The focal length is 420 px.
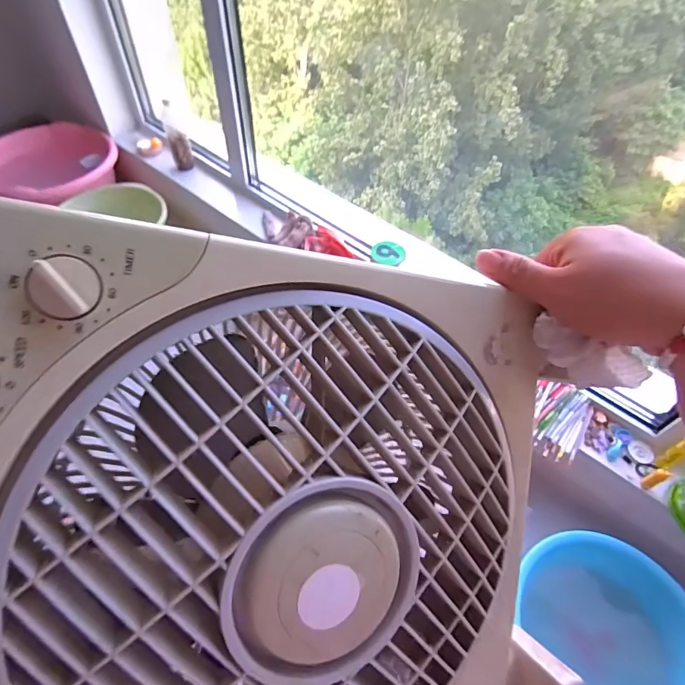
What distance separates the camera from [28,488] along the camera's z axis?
0.171 meters

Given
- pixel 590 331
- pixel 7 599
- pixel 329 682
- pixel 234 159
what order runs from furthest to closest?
pixel 234 159, pixel 590 331, pixel 329 682, pixel 7 599

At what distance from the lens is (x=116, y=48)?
4.857ft

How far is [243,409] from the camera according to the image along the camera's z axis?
19.1cm

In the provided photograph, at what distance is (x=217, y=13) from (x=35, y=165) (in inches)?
43.59

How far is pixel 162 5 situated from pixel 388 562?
1968 millimetres

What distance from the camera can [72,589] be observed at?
173mm

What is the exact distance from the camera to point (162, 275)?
0.601ft

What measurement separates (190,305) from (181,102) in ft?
6.309

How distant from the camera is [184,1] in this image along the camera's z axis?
5.058 ft

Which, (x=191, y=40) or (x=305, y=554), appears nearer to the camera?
(x=305, y=554)

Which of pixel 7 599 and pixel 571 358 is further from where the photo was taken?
pixel 571 358

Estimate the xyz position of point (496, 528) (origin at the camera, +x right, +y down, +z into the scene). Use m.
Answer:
(0.098, 0.119, 0.269)

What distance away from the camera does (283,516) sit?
0.192 m

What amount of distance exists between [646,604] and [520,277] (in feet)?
2.818

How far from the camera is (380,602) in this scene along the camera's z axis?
210 millimetres

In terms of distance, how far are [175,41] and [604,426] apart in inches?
75.92

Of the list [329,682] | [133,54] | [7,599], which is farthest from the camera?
[133,54]

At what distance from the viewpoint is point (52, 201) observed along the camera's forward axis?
4.648 ft

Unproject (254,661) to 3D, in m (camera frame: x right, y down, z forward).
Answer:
(-0.040, 0.144, 0.190)

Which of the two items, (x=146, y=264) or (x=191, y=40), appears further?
(x=191, y=40)

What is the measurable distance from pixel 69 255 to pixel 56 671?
17.2cm

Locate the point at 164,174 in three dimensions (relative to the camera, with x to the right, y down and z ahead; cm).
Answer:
(-64.5, -61.0, 152.8)
